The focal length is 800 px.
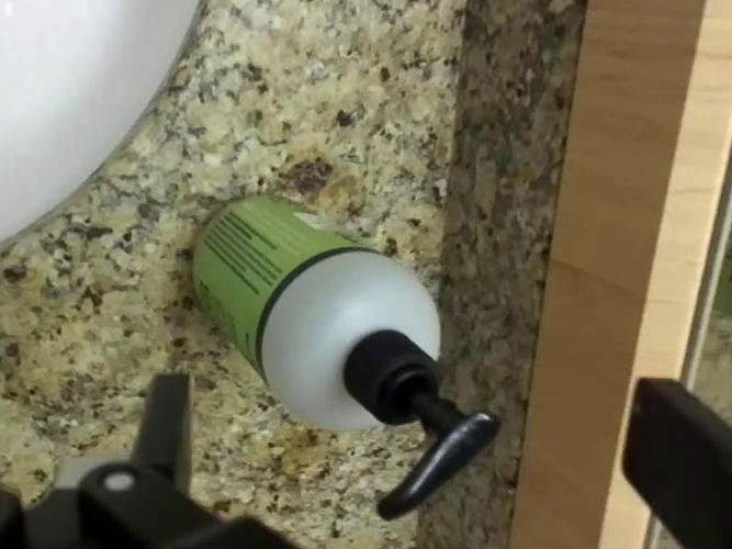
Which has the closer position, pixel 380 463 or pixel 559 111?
pixel 559 111

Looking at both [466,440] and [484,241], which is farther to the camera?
[484,241]

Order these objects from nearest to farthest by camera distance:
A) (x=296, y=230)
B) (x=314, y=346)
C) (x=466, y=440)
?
(x=466, y=440)
(x=314, y=346)
(x=296, y=230)

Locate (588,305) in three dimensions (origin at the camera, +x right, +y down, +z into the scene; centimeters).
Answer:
(8.8, 1.3, 33.7)

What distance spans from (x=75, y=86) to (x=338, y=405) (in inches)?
7.19

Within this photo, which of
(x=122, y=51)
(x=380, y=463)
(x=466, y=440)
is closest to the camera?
(x=466, y=440)

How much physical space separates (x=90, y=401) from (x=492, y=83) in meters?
0.237

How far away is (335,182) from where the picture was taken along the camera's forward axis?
0.390m

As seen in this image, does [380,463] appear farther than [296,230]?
Yes

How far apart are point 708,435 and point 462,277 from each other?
0.912 ft

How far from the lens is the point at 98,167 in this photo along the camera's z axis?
352 mm

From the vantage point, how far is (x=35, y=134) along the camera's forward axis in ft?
1.109

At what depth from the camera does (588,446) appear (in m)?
0.346

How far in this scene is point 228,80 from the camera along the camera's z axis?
1.150ft

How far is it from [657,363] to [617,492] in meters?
0.059

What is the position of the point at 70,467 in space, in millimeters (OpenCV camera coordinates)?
(-142, 93, 371)

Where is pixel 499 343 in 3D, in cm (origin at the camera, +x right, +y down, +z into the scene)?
(6.3, 3.3, 39.6)

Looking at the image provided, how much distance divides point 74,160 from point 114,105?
0.030 m

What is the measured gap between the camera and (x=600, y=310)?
13.02 inches

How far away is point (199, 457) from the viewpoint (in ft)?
1.332

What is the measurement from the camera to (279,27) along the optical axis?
35.3 cm

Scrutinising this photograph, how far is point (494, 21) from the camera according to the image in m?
0.373

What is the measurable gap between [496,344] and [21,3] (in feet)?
0.856
